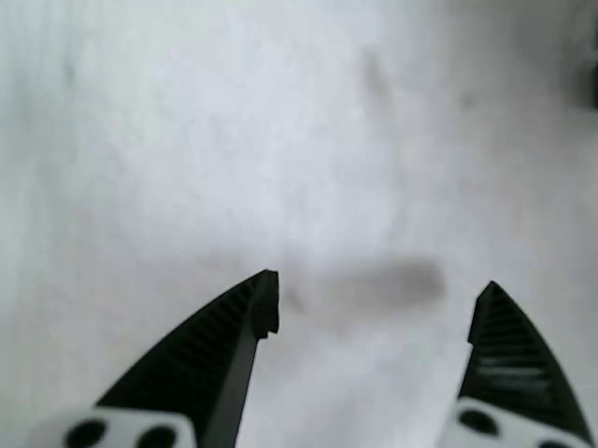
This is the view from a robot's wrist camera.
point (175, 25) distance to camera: 14.5 centimeters
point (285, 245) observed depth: 13.6 centimeters
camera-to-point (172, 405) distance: 8.2 centimeters
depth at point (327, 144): 13.8 centimeters
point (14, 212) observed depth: 14.4 centimeters
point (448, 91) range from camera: 13.7 centimeters
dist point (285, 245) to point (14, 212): 9.3 centimeters
